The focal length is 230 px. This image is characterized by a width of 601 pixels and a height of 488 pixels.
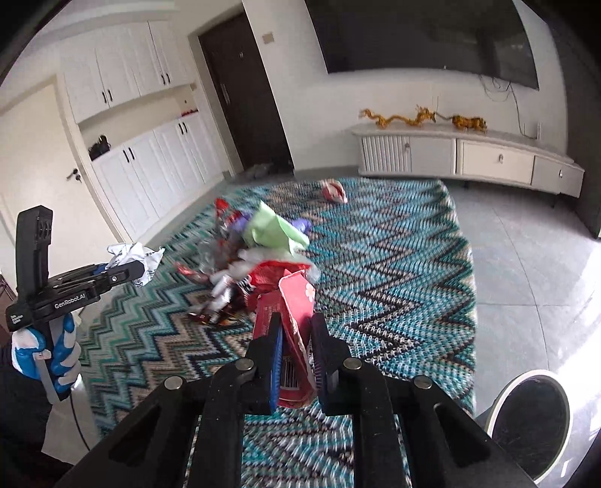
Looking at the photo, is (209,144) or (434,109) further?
(209,144)

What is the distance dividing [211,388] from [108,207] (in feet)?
6.569

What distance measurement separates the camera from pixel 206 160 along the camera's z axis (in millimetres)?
2201

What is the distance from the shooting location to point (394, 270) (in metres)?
0.253

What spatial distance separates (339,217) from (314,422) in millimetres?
302

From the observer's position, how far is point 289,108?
1.441m

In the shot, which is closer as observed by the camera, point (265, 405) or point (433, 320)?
point (265, 405)

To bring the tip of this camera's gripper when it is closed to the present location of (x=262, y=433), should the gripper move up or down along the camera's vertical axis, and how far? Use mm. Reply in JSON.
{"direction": "down", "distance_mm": 107}

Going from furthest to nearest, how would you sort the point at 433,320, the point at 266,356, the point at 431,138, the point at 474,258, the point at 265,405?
the point at 431,138, the point at 474,258, the point at 433,320, the point at 266,356, the point at 265,405

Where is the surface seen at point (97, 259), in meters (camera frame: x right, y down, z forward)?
(-1.600, -0.013, 1.354)

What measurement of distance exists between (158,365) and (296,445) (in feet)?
0.638

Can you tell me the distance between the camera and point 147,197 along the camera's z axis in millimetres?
1662

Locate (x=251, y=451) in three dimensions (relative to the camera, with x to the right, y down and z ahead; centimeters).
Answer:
(-3.7, 15.7, 14.1)

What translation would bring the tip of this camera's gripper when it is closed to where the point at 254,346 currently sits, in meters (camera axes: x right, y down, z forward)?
(-0.018, -0.002, -0.039)

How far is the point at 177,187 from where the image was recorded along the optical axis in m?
1.938

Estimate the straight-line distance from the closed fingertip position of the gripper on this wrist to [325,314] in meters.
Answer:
0.111

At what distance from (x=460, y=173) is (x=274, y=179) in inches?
58.55

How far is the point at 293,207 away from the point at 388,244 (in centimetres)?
20.9

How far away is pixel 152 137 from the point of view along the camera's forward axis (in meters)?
1.577

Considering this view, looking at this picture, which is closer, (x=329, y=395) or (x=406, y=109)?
(x=329, y=395)

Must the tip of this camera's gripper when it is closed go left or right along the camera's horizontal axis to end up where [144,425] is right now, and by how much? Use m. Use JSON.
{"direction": "left", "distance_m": 0.049}

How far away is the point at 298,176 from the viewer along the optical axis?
5.837 feet

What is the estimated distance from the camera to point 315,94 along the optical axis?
4.231ft

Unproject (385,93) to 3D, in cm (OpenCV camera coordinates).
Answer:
(57.1, -107.0, 110.4)

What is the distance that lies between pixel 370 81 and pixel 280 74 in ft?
2.128

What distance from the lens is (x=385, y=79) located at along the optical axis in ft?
3.408

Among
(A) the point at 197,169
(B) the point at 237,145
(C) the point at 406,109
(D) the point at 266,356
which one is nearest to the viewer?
(D) the point at 266,356
